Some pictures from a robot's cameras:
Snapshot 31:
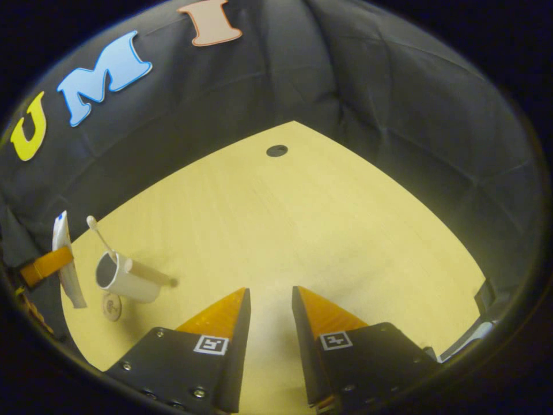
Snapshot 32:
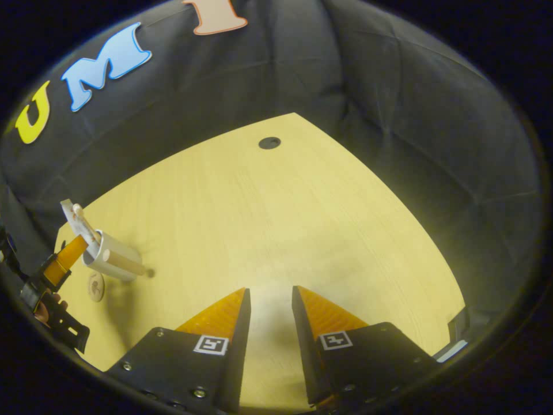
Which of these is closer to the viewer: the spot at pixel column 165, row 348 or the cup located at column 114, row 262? the spot at pixel column 165, row 348
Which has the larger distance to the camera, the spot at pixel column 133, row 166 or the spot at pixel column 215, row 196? the spot at pixel column 133, row 166
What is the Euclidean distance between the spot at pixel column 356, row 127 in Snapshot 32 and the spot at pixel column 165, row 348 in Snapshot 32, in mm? 743 mm
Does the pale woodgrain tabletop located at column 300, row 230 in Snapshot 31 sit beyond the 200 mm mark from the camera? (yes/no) yes
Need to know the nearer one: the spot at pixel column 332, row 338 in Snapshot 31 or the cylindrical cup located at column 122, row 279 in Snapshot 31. the spot at pixel column 332, row 338 in Snapshot 31
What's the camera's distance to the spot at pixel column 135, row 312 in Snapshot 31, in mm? 245 mm
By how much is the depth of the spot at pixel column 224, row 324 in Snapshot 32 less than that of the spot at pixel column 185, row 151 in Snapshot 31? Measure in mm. 487 mm
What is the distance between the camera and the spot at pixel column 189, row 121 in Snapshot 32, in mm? 518 mm
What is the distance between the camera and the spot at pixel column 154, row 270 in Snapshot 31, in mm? 245 mm
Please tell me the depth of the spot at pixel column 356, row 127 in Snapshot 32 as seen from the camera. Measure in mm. 581 mm
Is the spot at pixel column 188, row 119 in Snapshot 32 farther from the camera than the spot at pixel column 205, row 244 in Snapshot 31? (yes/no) yes
